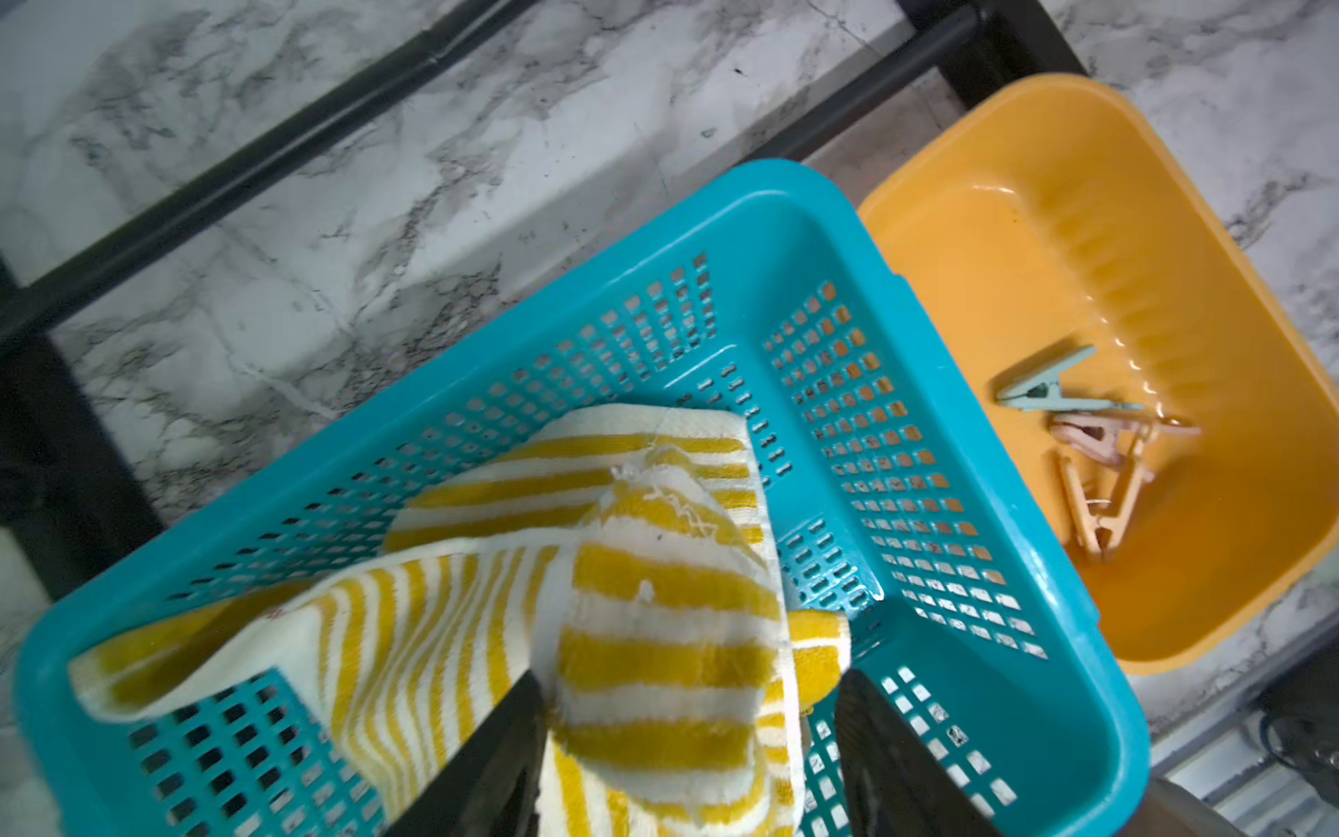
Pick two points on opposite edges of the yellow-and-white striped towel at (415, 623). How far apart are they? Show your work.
True span ≈ 26.8 cm
Opposite edges: (144, 627), (841, 617)
Span in pixels = sqrt((841 - 144)^2 + (627 - 617)^2) = 697 px
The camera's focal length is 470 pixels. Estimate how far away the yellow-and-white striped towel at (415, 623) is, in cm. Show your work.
Depth = focal length * true span / span in pixels = 470 * 26.8 / 697 = 18.1 cm
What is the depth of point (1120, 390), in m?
0.27
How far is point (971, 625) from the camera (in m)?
0.20
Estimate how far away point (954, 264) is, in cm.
26.7
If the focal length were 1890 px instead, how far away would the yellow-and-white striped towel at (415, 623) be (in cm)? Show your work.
Depth = focal length * true span / span in pixels = 1890 * 26.8 / 697 = 72.7 cm
